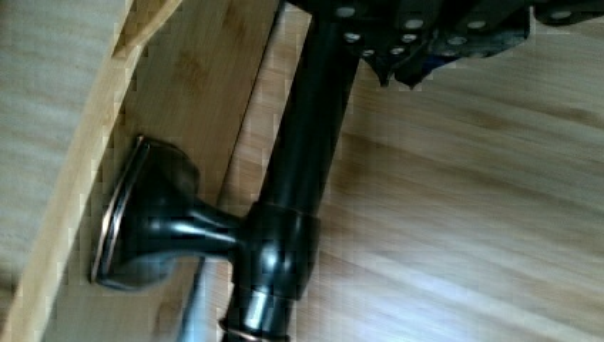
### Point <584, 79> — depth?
About 20.3 centimeters.

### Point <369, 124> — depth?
About 21.8 centimeters.

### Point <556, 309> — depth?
About 18.3 centimeters.

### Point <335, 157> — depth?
About 22.0 centimeters.

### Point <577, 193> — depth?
About 19.1 centimeters.

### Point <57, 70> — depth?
About 25.6 centimeters.

